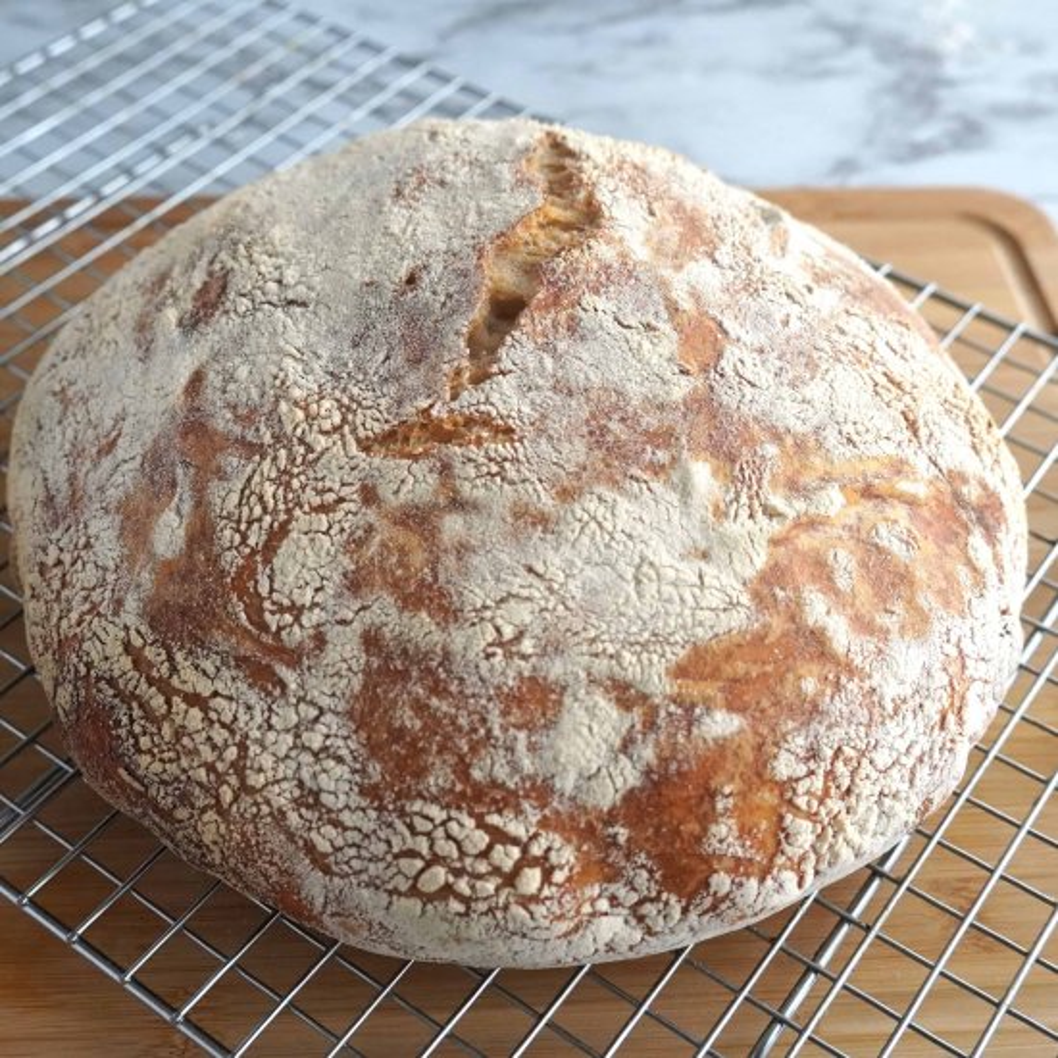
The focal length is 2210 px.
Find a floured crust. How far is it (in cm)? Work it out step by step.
Pixel: (510, 545)
Endpoints: (10, 491), (1018, 599)
Apparent span = √((1018 - 10)² + (599 - 491)²) = 1014 px
Real span ≈ 23.5 cm
Depth = focal length × real span / apparent span = 2210 × 23.5 / 1014 = 51.2 cm
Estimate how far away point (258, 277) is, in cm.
55.5
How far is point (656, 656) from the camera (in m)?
0.494
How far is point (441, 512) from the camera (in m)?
0.507
